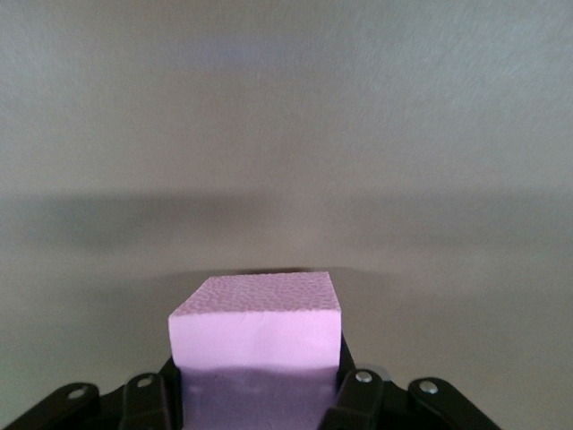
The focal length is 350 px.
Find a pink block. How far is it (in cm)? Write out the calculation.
Position in the image: (255, 338)
Edge pixels: (173, 356), (340, 349)
Span in pixels = √((340 − 173)² + (356 − 349)²) = 167 px
Actual span ≈ 5.8 cm
Distance = focal length × actual span / span in pixels = 350 × 5.8 / 167 = 12.2 cm
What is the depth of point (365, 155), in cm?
17.7
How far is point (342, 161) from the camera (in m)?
0.18
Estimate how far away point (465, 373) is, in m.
0.20
